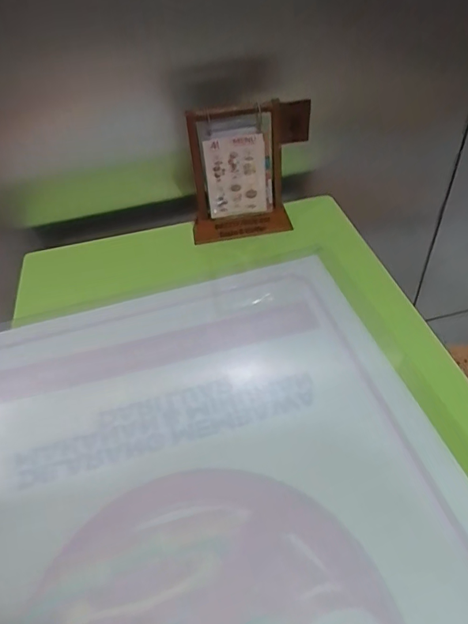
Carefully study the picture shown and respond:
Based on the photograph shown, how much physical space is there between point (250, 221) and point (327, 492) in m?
0.494

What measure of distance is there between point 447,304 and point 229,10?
1.009 m

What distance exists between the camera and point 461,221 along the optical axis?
3.624 feet

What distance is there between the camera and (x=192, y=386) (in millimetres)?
588

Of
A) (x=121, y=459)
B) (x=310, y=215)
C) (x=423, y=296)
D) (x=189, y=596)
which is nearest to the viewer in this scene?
(x=189, y=596)

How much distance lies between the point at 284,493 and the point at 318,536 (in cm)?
5.4

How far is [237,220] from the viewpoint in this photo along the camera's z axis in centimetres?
81.2

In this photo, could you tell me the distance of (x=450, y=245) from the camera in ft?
3.785

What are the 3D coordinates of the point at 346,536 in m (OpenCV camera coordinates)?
(0.110, 0.220, 0.438)

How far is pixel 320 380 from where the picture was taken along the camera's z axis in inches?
22.43

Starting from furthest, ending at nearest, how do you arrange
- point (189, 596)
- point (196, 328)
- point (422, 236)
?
point (422, 236) → point (196, 328) → point (189, 596)

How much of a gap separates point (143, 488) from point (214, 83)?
2.592 feet

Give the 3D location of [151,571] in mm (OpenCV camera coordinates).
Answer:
(-81, 254, 436)

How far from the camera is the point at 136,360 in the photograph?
2.075 ft

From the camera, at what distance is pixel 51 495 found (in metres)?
0.511

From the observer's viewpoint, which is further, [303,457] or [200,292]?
[200,292]

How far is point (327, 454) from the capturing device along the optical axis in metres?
0.499

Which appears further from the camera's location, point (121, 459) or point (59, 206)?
point (59, 206)

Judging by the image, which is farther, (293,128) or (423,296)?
(423,296)

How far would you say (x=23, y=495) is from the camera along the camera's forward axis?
1.688 ft

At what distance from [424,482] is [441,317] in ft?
3.351

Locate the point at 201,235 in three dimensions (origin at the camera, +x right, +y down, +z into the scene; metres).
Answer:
(-0.060, -0.143, 0.828)

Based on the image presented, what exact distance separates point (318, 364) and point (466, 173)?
710mm
